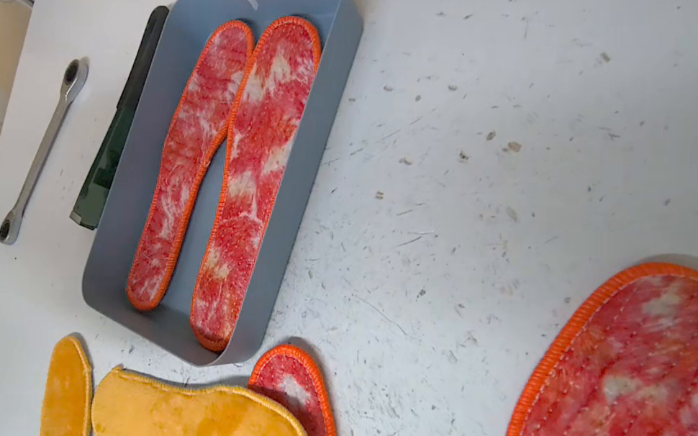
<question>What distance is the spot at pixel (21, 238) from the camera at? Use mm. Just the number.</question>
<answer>518</answer>
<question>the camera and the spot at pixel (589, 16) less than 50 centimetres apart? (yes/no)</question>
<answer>Yes.</answer>
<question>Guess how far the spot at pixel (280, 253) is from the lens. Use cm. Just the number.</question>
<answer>32.5</answer>
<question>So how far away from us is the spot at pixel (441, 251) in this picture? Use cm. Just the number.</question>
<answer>29.2</answer>
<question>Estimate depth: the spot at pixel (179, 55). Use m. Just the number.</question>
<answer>0.442</answer>
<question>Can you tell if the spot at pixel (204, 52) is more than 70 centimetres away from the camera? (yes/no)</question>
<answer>No.</answer>
